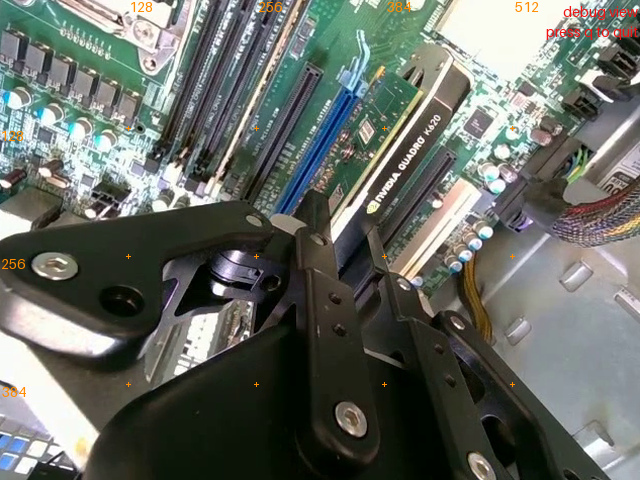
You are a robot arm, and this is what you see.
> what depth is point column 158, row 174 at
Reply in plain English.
The distance from the camera to point column 158, row 174 comes out to 21.2 centimeters.
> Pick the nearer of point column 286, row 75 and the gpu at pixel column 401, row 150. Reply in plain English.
Looking at point column 286, row 75 and the gpu at pixel column 401, row 150, what sits nearer the lens is the gpu at pixel column 401, row 150.
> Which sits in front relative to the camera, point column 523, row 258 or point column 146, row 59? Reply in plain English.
From the camera's viewpoint, the closer of point column 523, row 258 and point column 146, row 59 is point column 146, row 59.
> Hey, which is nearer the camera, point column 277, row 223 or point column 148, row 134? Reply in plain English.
Looking at point column 277, row 223 and point column 148, row 134, the camera sits closer to point column 277, row 223.
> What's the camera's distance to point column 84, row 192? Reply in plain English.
The depth of point column 84, row 192 is 21.6 centimeters.
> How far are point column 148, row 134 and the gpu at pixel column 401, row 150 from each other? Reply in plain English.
The distance separating point column 148, row 134 and the gpu at pixel column 401, row 150 is roughly 13.9 centimeters.
